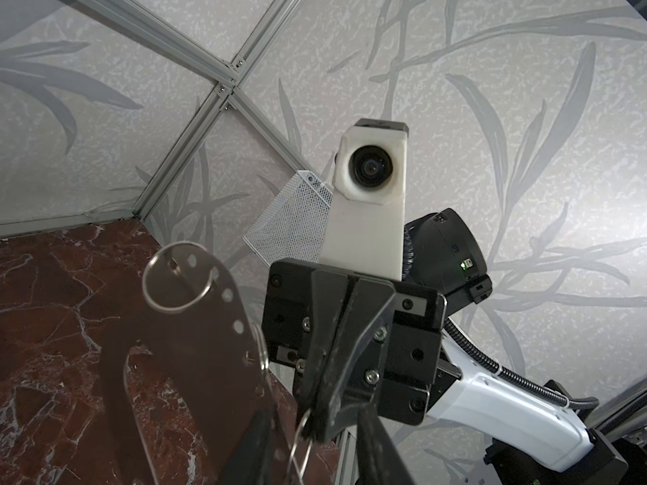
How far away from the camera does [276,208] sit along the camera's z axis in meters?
0.641

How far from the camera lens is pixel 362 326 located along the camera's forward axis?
13.5cm

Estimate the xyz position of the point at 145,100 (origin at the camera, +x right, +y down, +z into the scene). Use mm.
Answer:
(-329, -245, 573)

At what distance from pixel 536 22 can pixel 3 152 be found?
35.18 inches

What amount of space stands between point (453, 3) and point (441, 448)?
35.21 inches

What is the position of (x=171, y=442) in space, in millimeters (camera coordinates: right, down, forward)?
(-232, 285, 470)

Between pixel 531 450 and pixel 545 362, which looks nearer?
pixel 531 450

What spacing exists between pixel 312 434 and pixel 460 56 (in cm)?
70.1

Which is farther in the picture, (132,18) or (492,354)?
(492,354)

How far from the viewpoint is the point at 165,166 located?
749 millimetres

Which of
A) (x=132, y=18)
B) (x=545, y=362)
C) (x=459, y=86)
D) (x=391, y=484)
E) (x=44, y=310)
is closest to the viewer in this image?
(x=391, y=484)

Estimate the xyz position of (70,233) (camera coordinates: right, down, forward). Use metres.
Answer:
(-0.479, -0.016, 0.581)

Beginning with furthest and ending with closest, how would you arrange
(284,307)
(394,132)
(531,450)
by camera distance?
(531,450) → (284,307) → (394,132)

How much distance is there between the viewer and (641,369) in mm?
639

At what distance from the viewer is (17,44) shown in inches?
14.33

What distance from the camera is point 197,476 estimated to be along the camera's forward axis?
46.5 cm

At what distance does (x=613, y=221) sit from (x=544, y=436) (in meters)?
0.507

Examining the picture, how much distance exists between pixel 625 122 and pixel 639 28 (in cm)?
14.3

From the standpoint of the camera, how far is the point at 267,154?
72.0 centimetres

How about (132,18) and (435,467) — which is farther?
(435,467)

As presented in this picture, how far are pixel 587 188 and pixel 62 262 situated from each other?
3.148ft

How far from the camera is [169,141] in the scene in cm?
70.9

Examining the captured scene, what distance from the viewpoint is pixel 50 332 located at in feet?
1.464
